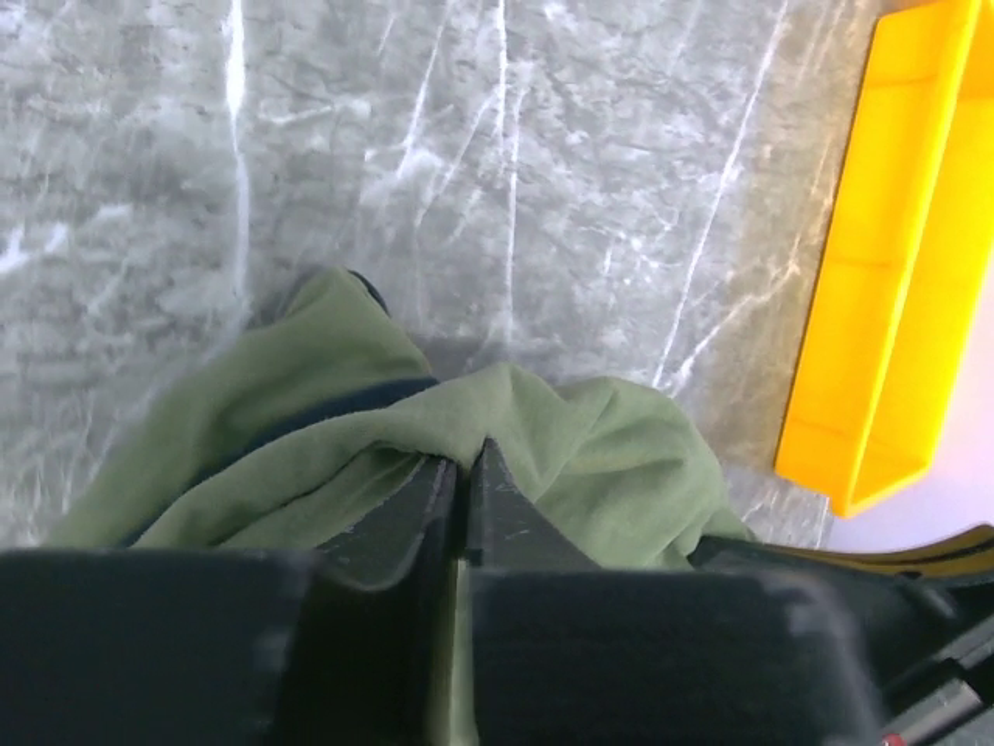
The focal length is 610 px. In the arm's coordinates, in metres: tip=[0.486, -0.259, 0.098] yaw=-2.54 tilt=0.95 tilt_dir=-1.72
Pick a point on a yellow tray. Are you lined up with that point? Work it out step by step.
Yellow tray: pixel (912, 218)
Where the gripper would land if lowered straight down: (363, 405)
Gap right in the image ≈ 0.397 m
Gap up in the image ≈ 0.060 m
Image right, in the arm's axes = (cos(yaw), sin(yaw)) = (cos(-2.54), sin(-2.54)) = (-0.824, -0.566)
Image up, in the arm's axes = (-sin(yaw), cos(yaw)) = (0.566, -0.824)
Move = gap right × image right + gap up × image up = 0.397 × (-0.824, -0.566) + 0.060 × (0.566, -0.824) = (-0.293, -0.274) m
Goal = tip + move = (0.486, -0.259) + (-0.293, -0.274) = (0.193, -0.533) m
Distance to move = √((-0.293)² + (-0.274)²) = 0.401 m
Lined up (within 0.02 m)? 0.401 ≥ 0.02, so no
